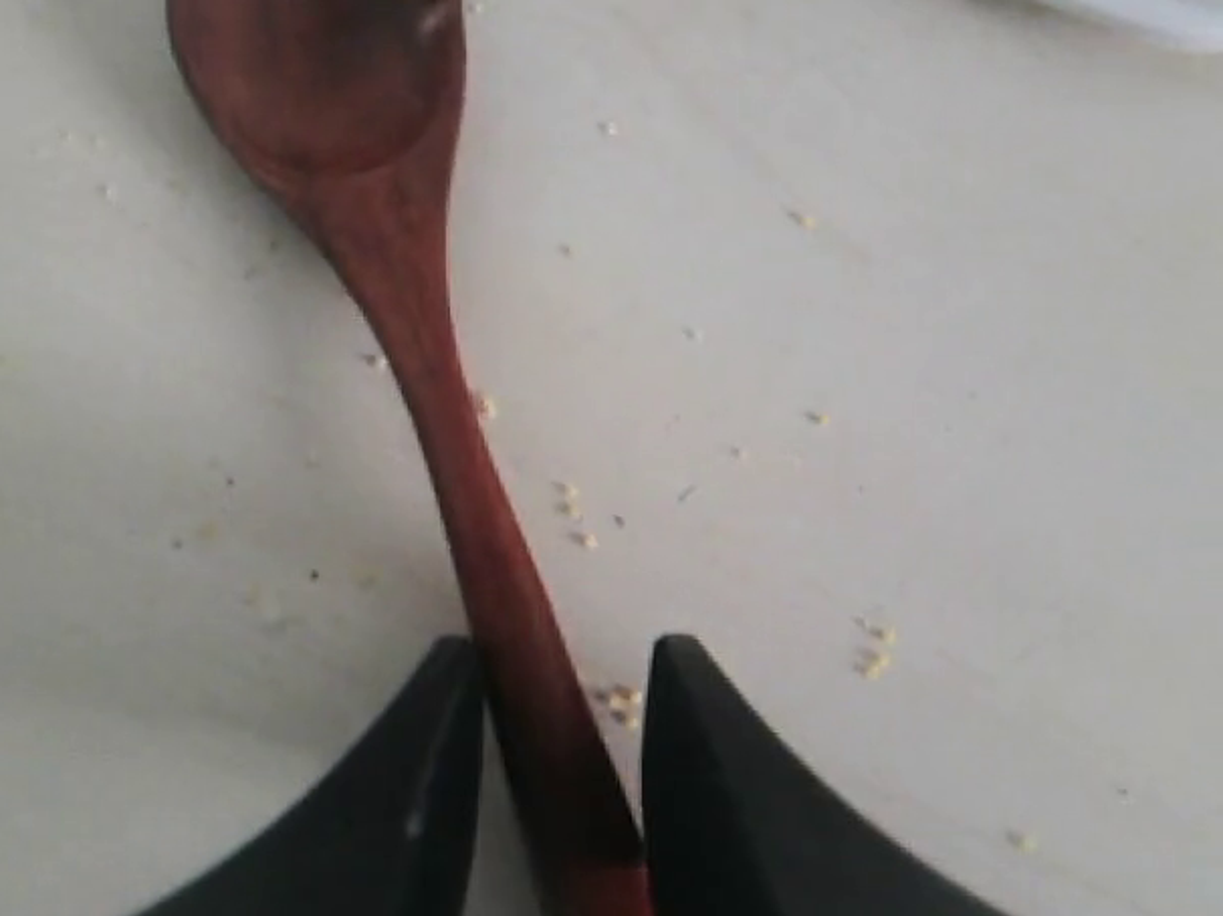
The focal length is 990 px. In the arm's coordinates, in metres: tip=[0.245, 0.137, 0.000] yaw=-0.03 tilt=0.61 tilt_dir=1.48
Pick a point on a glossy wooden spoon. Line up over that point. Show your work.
Glossy wooden spoon: at (331, 99)
Spot straight below the gripper: (566, 706)
Offset right in the picture ≈ -0.034 m
Offset up in the picture ≈ 0.082 m
Picture right, in the arm's axes = (cos(yaw), sin(yaw)) = (cos(-0.03), sin(-0.03)) = (1.000, -0.030)
Picture up, in the arm's axes = (-sin(yaw), cos(yaw)) = (0.030, 1.000)
Move = offset right × picture right + offset up × picture up = -0.034 × (1.000, -0.030) + 0.082 × (0.030, 1.000) = (-0.032, 0.083) m
Goal = tip + move = (0.245, 0.137) + (-0.032, 0.083) = (0.213, 0.220) m
Length of the move = √((-0.032)² + 0.083²) = 0.089 m
Lined up to begin with (within 0.02 m)? 0.089 ≥ 0.02, so no
